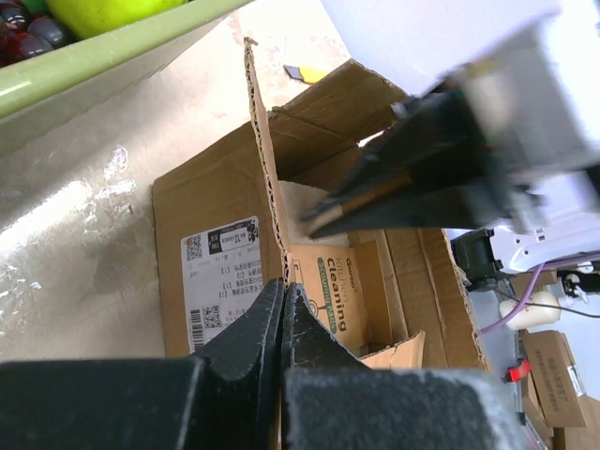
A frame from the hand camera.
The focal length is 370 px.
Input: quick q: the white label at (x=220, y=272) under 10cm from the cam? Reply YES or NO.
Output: NO
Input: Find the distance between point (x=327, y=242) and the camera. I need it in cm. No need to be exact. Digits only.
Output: 27
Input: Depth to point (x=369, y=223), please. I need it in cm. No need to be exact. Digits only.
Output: 21
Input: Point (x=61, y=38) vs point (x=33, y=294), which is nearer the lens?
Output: point (x=61, y=38)
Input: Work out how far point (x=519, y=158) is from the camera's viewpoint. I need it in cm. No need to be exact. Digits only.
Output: 11
